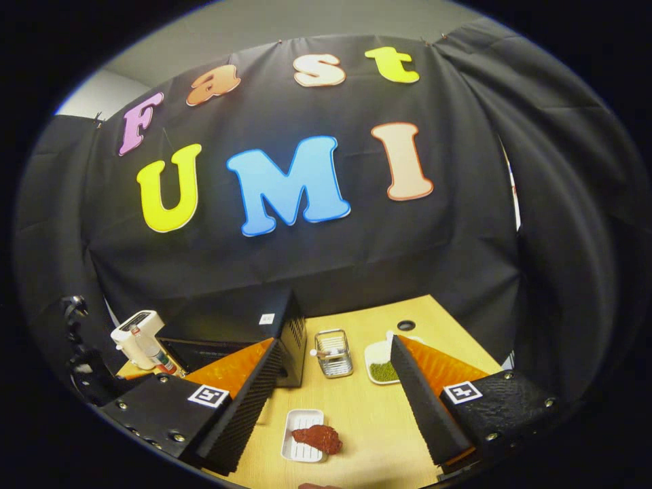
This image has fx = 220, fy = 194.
Length of the straight line joining the surface at column 278, row 322 and the surface at column 371, row 290 (m)? 0.378
What's the camera's distance to the surface at column 248, row 326 (m)? 0.402
distance from camera to the surface at column 310, row 88 (m)? 0.562
If I drew a straight line from the surface at column 360, row 236 to the surface at column 372, row 269, how long would it be (m)? 0.131
0.3 m: is the surface at column 360, row 236 farther than that from the camera? yep
What's the camera's distance to the surface at column 371, row 290 (m)? 0.692
Quick one: depth of the surface at column 460, row 259 (m)? 0.661
